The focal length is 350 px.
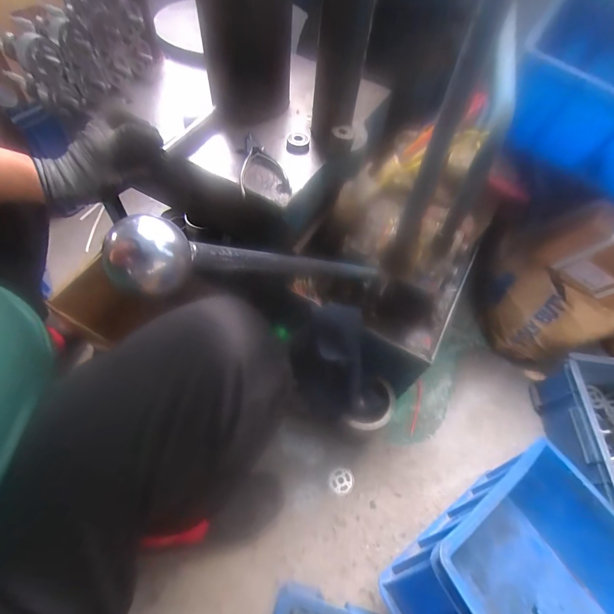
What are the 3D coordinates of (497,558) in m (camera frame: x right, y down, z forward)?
(0.314, 0.413, 0.572)

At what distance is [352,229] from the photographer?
56.6 cm

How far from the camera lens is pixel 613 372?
721mm

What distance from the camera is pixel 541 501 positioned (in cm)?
64.4

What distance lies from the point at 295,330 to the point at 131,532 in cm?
27.7

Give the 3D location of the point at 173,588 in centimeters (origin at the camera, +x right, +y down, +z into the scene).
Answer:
(-21.8, 46.0, 56.8)

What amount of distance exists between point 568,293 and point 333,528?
0.65 meters

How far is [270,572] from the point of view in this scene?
596 millimetres

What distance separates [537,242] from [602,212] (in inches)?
4.11

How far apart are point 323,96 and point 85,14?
327mm

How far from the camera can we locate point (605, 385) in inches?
30.20

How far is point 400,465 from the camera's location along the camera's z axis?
0.70 meters

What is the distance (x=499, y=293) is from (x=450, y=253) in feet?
1.07

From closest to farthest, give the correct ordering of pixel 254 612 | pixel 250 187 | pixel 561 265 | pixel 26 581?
pixel 26 581 < pixel 250 187 < pixel 254 612 < pixel 561 265

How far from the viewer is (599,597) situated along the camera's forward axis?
590 mm

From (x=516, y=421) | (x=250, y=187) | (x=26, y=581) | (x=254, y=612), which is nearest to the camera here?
(x=26, y=581)

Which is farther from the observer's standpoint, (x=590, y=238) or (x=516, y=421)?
(x=516, y=421)

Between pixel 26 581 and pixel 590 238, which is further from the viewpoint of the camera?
pixel 590 238

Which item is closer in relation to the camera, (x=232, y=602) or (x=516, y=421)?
(x=232, y=602)

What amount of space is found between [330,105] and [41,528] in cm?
55.3

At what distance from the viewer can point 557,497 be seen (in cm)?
62.5

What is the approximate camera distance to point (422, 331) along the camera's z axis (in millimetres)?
576

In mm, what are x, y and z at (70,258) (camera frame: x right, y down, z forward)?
(-645, -131, 950)
